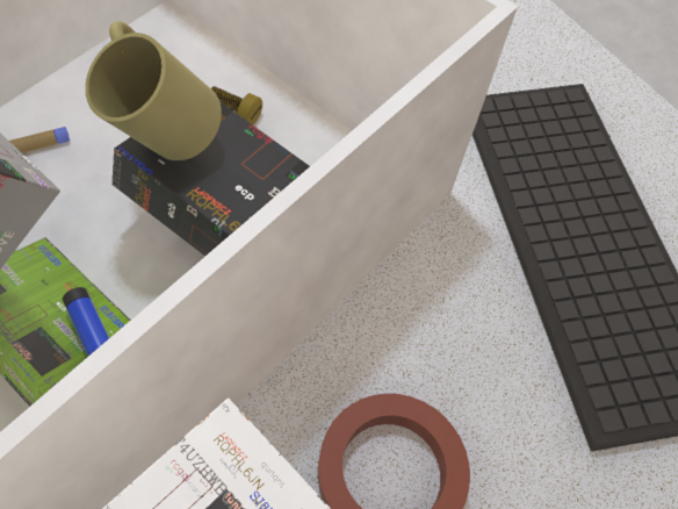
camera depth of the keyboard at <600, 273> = 0.615 metres
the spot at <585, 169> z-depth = 0.668 metres
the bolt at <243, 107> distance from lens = 0.662 metres
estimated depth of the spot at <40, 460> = 0.337 metres
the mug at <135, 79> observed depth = 0.517 metres
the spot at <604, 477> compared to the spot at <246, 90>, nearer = the spot at <604, 477>
